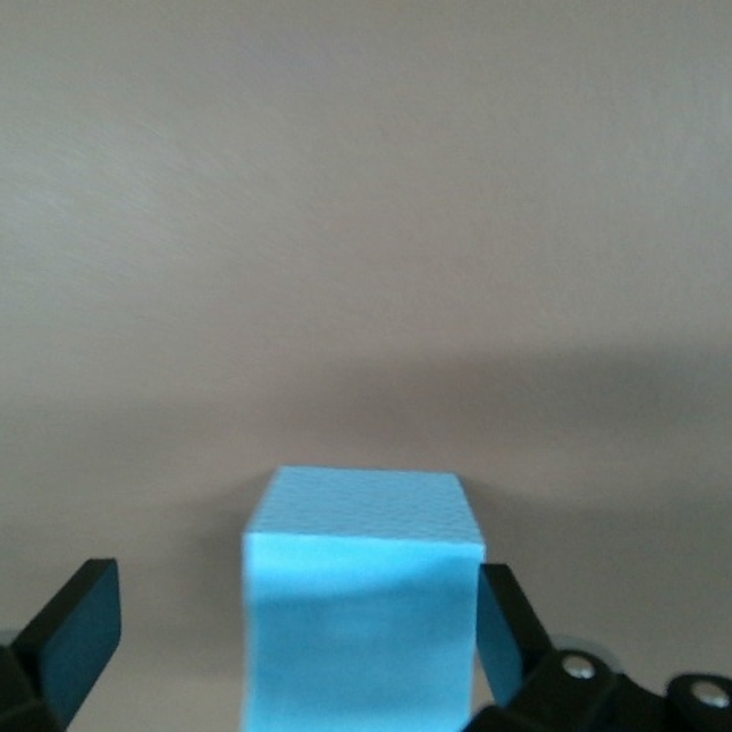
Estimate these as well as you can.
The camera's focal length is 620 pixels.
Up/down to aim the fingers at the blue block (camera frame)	Up.
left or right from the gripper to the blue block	Right.
